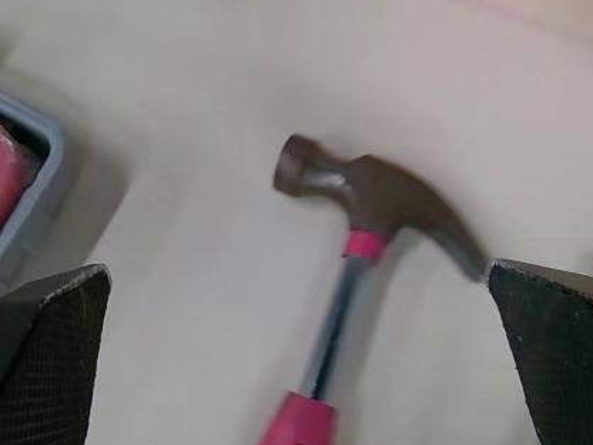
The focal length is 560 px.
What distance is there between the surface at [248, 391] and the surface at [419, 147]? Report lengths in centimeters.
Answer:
9.6 centimeters
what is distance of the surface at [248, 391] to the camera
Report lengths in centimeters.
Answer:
16.2 centimeters
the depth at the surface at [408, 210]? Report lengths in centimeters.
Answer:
16.9 centimeters
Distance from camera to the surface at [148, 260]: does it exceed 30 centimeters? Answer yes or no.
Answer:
No
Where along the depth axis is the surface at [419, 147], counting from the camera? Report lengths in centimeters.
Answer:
18.8 centimeters
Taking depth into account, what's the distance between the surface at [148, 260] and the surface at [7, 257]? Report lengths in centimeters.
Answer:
4.2 centimeters
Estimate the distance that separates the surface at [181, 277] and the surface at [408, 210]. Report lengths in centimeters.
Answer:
7.2 centimeters
